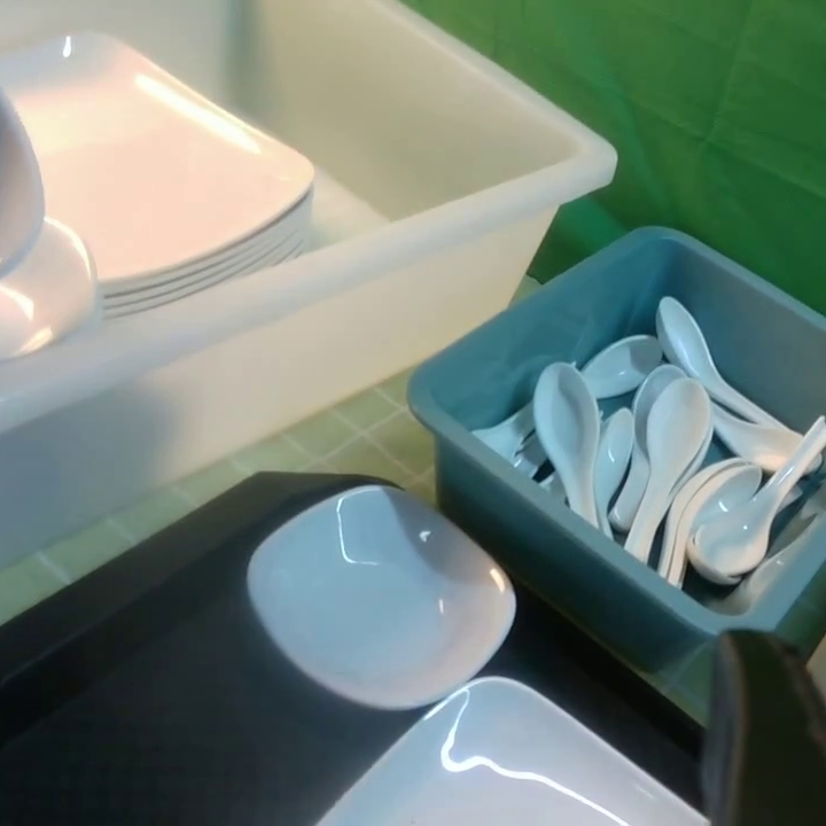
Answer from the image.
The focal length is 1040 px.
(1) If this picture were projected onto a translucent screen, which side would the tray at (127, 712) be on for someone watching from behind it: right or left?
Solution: right
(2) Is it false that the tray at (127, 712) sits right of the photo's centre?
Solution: yes
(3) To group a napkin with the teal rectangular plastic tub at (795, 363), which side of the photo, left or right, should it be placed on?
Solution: right
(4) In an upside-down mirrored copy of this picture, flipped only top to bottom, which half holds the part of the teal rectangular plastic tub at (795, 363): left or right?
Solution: right
